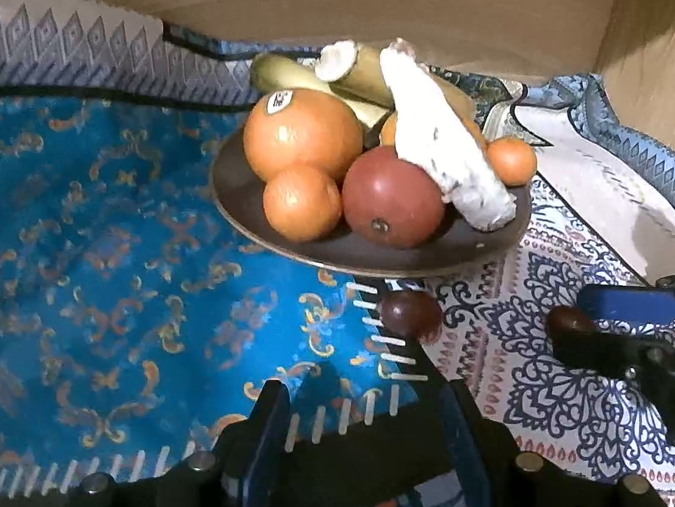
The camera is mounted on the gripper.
1. Taking the large orange at pixel column 293, row 127 as the reference point, is the dark brown plate at pixel column 456, row 245 to the right or to the left in the picture?
right
2. Direction check: does moving the small dark brown round fruit at pixel column 412, row 314 to the large orange at pixel column 293, row 127 mean going left or right in the image?
left
3. Given the large orange at pixel column 293, row 127, is the small dark brown round fruit at pixel column 412, row 314 down or up from it in the picture?
down
4. In the image, to move the dark brown plate at pixel column 456, row 245 to the large orange at pixel column 293, row 127, is the direction down or up?
up
5. Is the small dark brown round fruit at pixel column 412, row 314 narrower than a width of 2 in? True or false?
true
